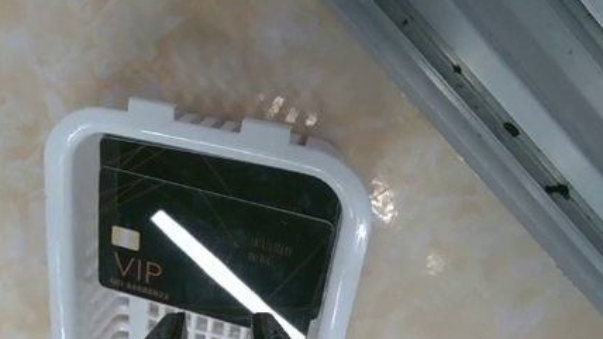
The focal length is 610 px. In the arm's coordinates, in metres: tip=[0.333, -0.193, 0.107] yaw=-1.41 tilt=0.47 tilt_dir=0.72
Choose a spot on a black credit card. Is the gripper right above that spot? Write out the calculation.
Black credit card: pixel (265, 239)
Where the gripper would land: (274, 209)
Error right in the picture: about -0.003 m
Error up in the picture: about -0.012 m
Picture right, in the arm's axes = (cos(yaw), sin(yaw)) = (cos(-1.41), sin(-1.41)) = (0.160, -0.987)
Picture up, in the arm's axes = (-sin(yaw), cos(yaw)) = (0.987, 0.160)
Move = error right * picture right + error up * picture up = -0.003 * (0.160, -0.987) + (-0.012) * (0.987, 0.160) = (-0.012, 0.001) m
New position = tip + move = (0.333, -0.193) + (-0.012, 0.001) = (0.321, -0.192) m
Length of the move = sqrt((-0.012)^2 + 0.001^2) = 0.012 m
Lined up (within 0.02 m)? 0.012 < 0.02, so yes
